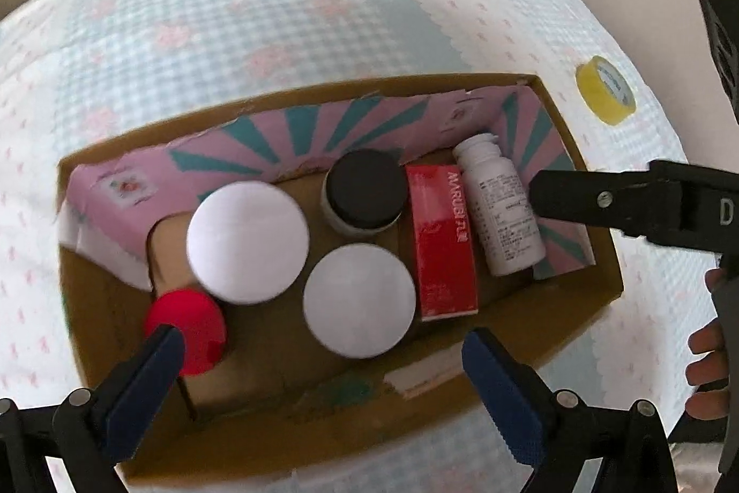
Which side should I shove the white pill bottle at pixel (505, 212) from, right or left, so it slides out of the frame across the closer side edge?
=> left
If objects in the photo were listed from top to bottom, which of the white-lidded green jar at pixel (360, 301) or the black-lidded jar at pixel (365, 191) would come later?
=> the white-lidded green jar
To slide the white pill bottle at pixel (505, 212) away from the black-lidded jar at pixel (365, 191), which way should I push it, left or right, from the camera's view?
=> right
